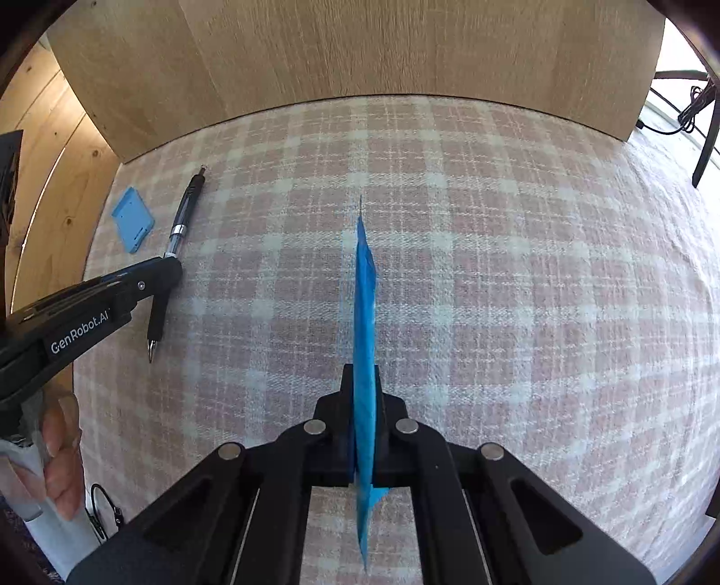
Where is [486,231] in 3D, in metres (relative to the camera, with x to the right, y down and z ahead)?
(0.068, -0.037, 0.136)

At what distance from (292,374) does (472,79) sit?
260 millimetres

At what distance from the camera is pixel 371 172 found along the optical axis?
6.01 inches

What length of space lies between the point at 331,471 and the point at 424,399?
0.072m

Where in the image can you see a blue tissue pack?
(366, 306)

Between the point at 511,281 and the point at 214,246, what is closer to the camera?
the point at 511,281

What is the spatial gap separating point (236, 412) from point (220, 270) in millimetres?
85

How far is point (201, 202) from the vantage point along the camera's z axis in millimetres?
169

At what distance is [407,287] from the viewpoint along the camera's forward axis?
0.136 m

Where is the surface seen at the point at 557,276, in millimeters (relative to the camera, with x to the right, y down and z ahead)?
(109, -13, 125)

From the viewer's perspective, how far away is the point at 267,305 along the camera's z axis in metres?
0.144

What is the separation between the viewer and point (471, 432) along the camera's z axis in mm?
116

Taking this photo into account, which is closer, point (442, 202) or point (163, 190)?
point (442, 202)

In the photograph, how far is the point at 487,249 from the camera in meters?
0.134

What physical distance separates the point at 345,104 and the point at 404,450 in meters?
0.216

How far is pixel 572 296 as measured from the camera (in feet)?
0.399

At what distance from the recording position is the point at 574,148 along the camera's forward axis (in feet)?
0.459

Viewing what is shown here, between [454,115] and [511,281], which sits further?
[454,115]
